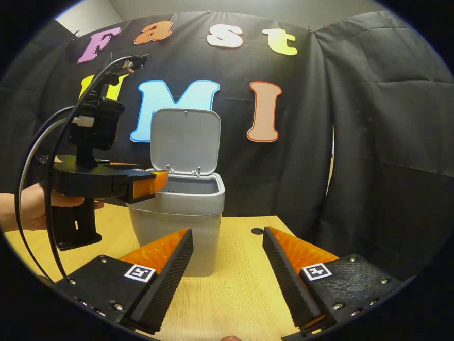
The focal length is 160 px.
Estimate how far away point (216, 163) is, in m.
0.465
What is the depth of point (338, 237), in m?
0.556
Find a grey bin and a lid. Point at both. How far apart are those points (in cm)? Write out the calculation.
Grey bin: at (185, 206), depth ≈ 27.9 cm
Lid: at (185, 128), depth ≈ 42.1 cm
Offset across the image ≈ 19.3 cm
Depth offset = 42.1 - 27.9 = 14.2 cm
Total distance = sqrt(offset across the image^2 + depth offset^2) = sqrt(19.3^2 + 14.2^2) = 24.0 cm
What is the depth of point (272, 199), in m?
0.740
